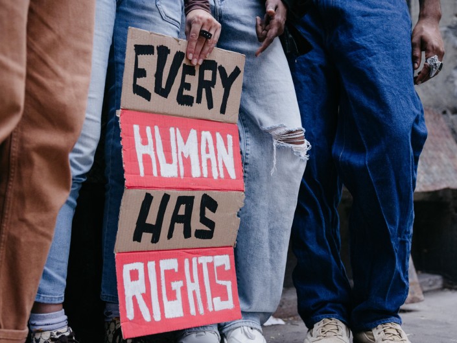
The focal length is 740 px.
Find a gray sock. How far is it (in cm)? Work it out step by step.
Pixel: (47, 321)
Endpoints: (30, 323), (67, 318)
Size in the image = sqrt((67 - 30)^2 + (323 - 318)^2) = 37 px
Actual size ≈ 8.4 cm
Depth = focal length * actual size / size in the image = 740 * 8.4 / 37 = 168.0 cm
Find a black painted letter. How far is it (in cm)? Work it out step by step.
Pixel: (141, 70)
Endpoints: (140, 96), (142, 45)
Size in the image = sqrt((142 - 140)^2 + (96 - 45)^2) = 51 px
Actual size ≈ 12.3 cm
Depth = focal length * actual size / size in the image = 740 * 12.3 / 51 = 178.5 cm
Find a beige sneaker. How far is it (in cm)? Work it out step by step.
Pixel: (382, 334)
Endpoints: (353, 337), (405, 333)
Size in the image = sqrt((405 - 353)^2 + (337 - 333)^2) = 52 px
Actual size ≈ 13.7 cm
Depth = focal length * actual size / size in the image = 740 * 13.7 / 52 = 195.0 cm
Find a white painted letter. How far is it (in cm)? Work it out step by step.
Pixel: (175, 286)
Endpoints: (167, 259), (175, 317)
Size in the image = sqrt((175 - 167)^2 + (317 - 259)^2) = 59 px
Actual size ≈ 14.3 cm
Depth = focal length * actual size / size in the image = 740 * 14.3 / 59 = 179.4 cm
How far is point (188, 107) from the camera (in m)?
1.889
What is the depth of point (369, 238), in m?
2.037
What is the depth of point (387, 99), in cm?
198.0
